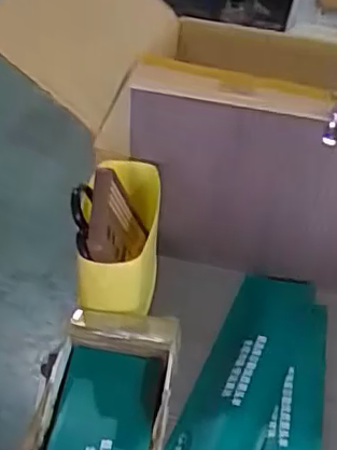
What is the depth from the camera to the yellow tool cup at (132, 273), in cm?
62.4
